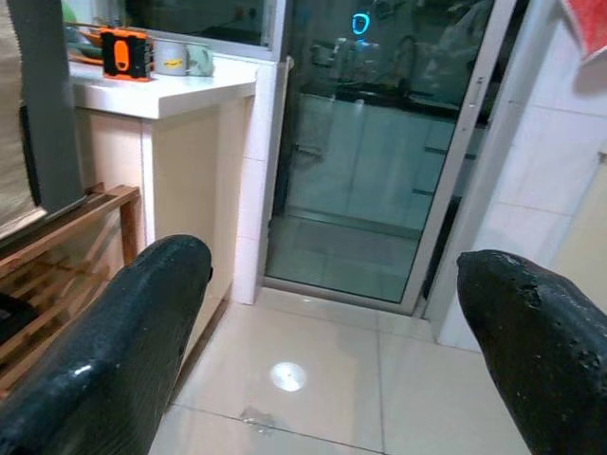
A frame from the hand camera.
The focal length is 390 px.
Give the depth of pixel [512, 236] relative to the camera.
That's 114.0 centimetres.
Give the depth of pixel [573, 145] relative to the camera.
That's 103.0 centimetres.
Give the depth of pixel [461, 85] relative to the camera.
That's 113.0 centimetres.
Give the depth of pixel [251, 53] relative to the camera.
That's 104.7 centimetres.
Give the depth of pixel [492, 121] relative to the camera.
That's 113.2 centimetres.
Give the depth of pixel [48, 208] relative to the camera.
That's 49.2 centimetres.
